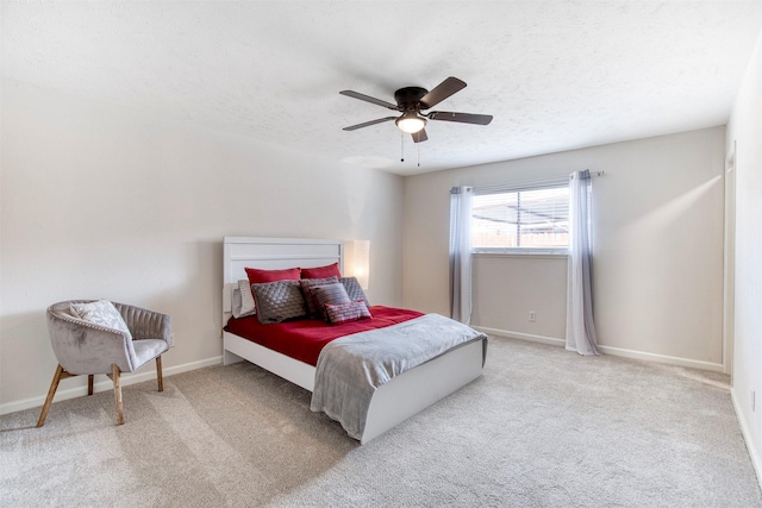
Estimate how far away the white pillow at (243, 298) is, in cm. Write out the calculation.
Endpoints: (238, 280), (244, 317)
True span ≈ 37.7 cm
Apparent span = sqrt((244 - 238)^2 + (317 - 280)^2) = 37 px
Focal length ≈ 350 px
Depth = focal length * true span / apparent span = 350 * 37.7 / 37 = 356.6 cm
